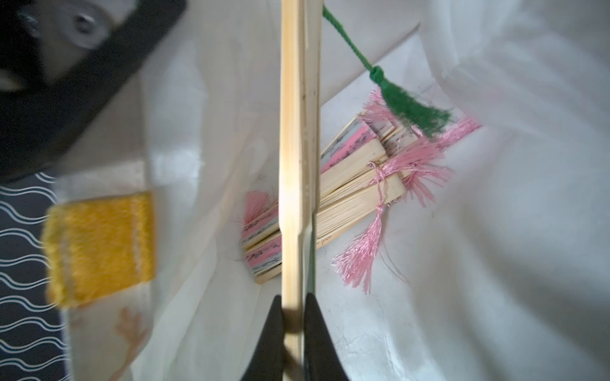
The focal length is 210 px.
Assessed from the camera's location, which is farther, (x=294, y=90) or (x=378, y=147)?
(x=378, y=147)

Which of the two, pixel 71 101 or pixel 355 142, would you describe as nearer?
pixel 71 101

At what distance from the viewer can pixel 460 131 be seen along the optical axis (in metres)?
0.216

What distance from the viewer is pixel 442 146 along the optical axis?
22.4 cm

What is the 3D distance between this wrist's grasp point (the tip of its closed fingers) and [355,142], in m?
0.203

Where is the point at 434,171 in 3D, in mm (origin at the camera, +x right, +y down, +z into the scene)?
(143, -16, 222)

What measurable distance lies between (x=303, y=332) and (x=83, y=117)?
10.7 cm

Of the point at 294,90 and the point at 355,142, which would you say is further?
the point at 355,142

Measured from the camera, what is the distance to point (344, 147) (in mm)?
263

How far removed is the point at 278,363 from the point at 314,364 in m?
0.010

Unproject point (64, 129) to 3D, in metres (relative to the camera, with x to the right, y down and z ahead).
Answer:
(-0.077, -0.018, 0.070)

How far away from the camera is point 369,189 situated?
240 mm

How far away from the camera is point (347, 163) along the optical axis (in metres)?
0.250

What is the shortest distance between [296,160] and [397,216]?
184mm

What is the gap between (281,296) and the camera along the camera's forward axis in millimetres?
89

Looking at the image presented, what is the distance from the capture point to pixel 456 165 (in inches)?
8.27

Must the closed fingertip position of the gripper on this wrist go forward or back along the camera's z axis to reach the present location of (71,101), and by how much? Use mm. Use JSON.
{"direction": "back", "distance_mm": 24}

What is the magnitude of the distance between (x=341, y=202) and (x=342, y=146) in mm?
67

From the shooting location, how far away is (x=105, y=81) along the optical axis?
75mm

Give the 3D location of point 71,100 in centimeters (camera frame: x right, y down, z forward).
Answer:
(-7.5, -2.7, 7.1)

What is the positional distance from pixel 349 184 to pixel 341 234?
6.0 cm

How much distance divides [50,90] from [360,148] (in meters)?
0.236

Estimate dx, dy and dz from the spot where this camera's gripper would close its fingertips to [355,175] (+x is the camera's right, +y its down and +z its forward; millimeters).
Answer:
(67, -64, 151)

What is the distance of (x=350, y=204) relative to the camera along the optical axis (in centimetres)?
24.4
